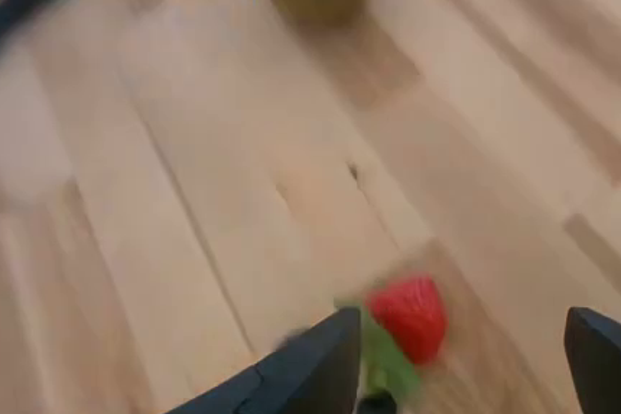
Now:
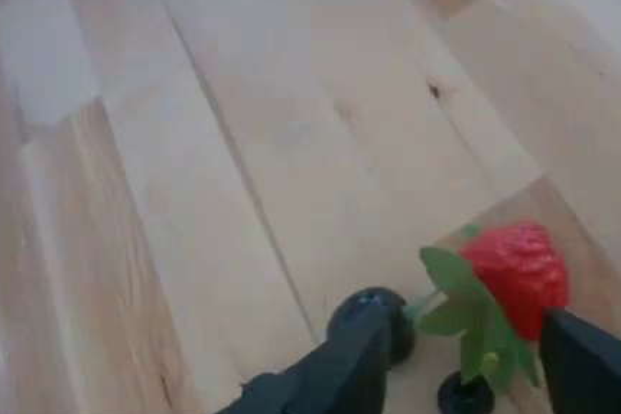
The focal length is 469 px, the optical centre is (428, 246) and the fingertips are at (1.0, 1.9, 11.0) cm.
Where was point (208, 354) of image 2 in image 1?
[171, 383]
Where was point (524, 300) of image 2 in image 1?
[412, 334]
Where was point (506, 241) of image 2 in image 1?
[398, 291]
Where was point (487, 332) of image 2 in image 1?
[386, 357]
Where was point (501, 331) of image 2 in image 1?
[397, 356]
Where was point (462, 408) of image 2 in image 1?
out of view
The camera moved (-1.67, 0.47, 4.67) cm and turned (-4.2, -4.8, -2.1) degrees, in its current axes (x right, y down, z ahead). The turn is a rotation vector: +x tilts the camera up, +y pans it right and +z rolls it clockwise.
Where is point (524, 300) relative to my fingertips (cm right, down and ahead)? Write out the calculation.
Same point in image 1: (412, 334)
Lens distortion: small
Without the rotation = (412, 334) rotated by (4.2, 4.8, 2.1) degrees = (449, 299)
Disparity in x = 449 - 524 = -75 px
Pixels from centre = 449 - 428 = 21 px
Depth = (focal length * move right - pixels from centre * move ahead) / disparity = (469 * (-1.67) - 21 * 4.67) / (-75) = (-783.23 - 98.07) / (-75) = -881.3 / (-75) = 11.8 cm
Right of the camera = (x - centre x) * depth / focal length = (524 - 428) * 11.8 / 469 = 2.4 cm
Down from the camera = (y - centre y) * depth / focal length = (300 - 246) * 11.8 / 469 = 1.4 cm
Offset = (right, down, depth) - fingertips = (2.4, 1.4, 11.8) - (1.0, 1.9, 11.0) = (1.4, -0.5, 0.8) cm
Between the fingers? maybe
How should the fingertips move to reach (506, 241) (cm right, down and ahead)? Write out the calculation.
Same point in image 1: (398, 291)
Lens distortion: small
Without the rotation = (398, 291) rotated by (4.2, 4.8, 2.1) degrees = (436, 256)
Disparity in x = 436 - 506 = -70 px
Pixels from centre = 436 - 428 = 8 px
Depth = (focal length * move right - pixels from centre * move ahead) / disparity = (469 * (-1.67) - 8 * 4.67) / (-70) = (-783.23 - 37.36) / (-70) = -820.59 / (-70) = 11.7 cm
Right of the camera = (x - centre x) * depth / focal length = (506 - 428) * 11.7 / 469 = 1.9 cm
Down from the camera = (y - centre y) * depth / focal length = (241 - 246) * 11.7 / 469 = -0.1 cm
Offset = (right, down, depth) - fingertips = (1.9, -0.1, 11.7) - (1.0, 1.9, 11.0) = (0.9, -2.0, 0.7) cm
Between the fingers? maybe
